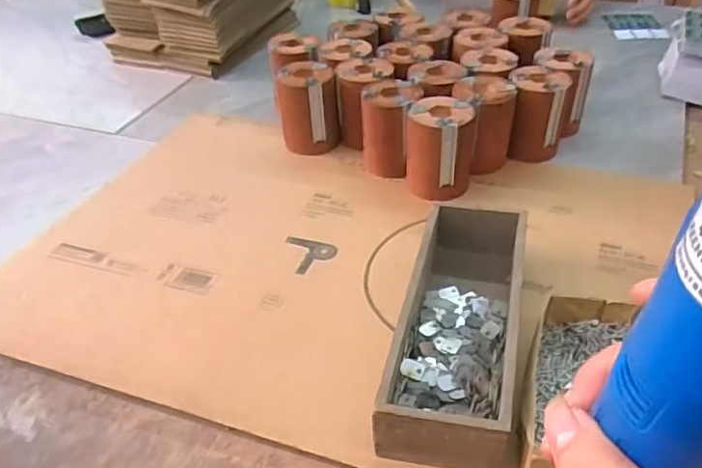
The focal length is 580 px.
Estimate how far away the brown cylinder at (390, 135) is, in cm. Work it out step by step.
Opposite edges: (395, 79), (374, 175)
Actual size ≈ 12.7 cm
Size in pixels = √((395 − 374)² + (175 − 79)²) = 98 px
Distance = focal length × actual size ÷ size in pixels = 580 × 12.7 ÷ 98 = 75.2 cm
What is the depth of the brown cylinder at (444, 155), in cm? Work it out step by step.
Opposite edges: (440, 96), (440, 201)
Actual size ≈ 13.0 cm
Size in pixels = 201 − 96 = 105 px
Distance = focal length × actual size ÷ size in pixels = 580 × 13.0 ÷ 105 = 71.8 cm
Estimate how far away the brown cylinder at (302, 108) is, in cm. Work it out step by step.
Opposite edges: (303, 62), (310, 155)
Actual size ≈ 12.9 cm
Size in pixels = √((310 − 303)² + (155 − 62)²) = 93 px
Distance = focal length × actual size ÷ size in pixels = 580 × 12.9 ÷ 93 = 80.5 cm
